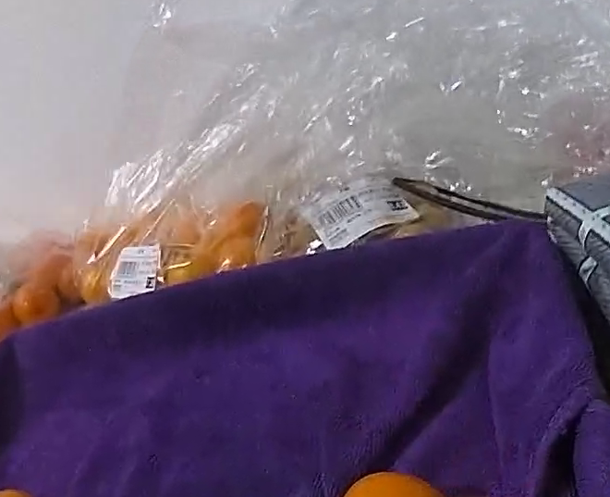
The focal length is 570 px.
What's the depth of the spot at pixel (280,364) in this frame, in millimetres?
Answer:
256 millimetres
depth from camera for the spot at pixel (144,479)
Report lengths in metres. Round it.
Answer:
0.22 metres
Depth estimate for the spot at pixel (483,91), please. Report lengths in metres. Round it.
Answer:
0.33 metres
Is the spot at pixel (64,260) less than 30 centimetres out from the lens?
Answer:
No
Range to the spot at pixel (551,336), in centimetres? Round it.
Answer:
17 centimetres
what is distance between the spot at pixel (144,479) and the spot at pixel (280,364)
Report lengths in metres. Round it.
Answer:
0.08 metres
